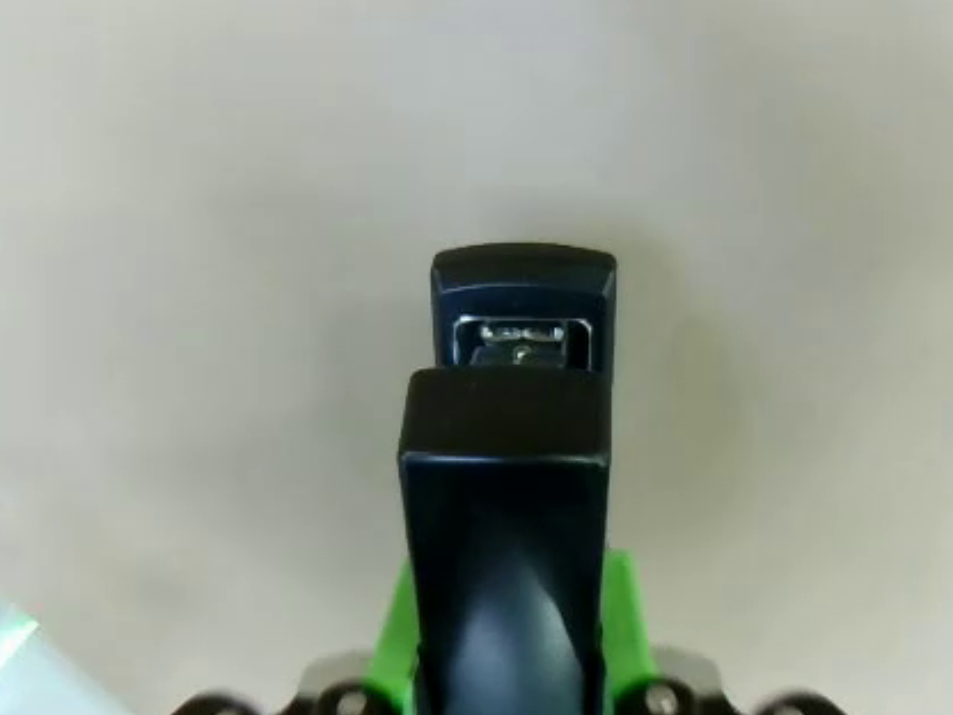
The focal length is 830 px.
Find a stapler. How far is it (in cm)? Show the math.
Location: (507, 532)
Opposite edges: (407, 525), (606, 531)
Apparent size = sqrt((606 - 407)^2 + (531 - 525)^2) = 199 px
True size: about 2.6 cm
Depth = focal length * true size / apparent size = 830 * 2.6 / 199 = 10.8 cm
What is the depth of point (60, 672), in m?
0.42
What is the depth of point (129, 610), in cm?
27.7
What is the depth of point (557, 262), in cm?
12.9
